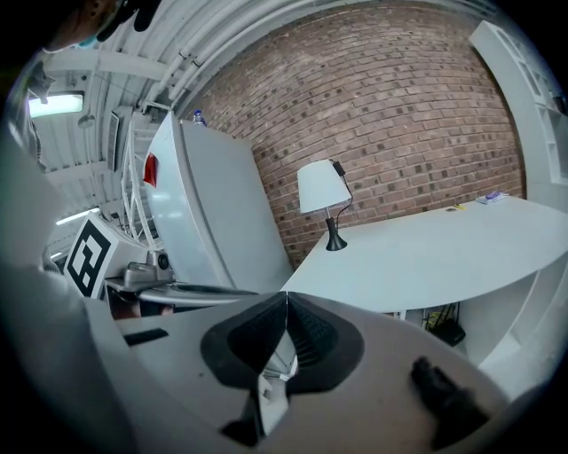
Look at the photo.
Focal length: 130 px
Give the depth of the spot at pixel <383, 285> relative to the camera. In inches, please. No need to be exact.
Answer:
The spot at pixel <383, 285> sits about 11 inches away.
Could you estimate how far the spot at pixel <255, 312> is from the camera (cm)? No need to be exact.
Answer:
Roughly 7 centimetres.
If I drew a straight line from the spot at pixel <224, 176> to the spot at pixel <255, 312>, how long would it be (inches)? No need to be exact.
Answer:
That's roughly 26 inches.
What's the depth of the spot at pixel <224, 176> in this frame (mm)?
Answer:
Roughly 601 millimetres.
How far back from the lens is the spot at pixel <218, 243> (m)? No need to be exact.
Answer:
Its depth is about 0.50 metres.
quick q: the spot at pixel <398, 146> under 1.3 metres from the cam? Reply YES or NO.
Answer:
YES
